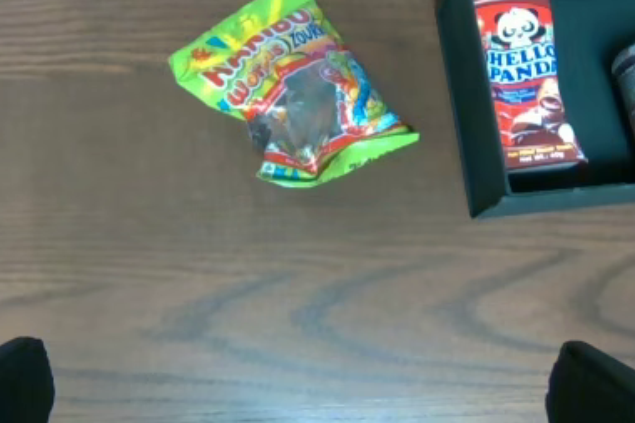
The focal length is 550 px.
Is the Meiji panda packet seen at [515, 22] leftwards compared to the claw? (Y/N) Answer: N
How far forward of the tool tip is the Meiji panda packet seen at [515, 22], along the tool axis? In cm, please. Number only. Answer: 33.7
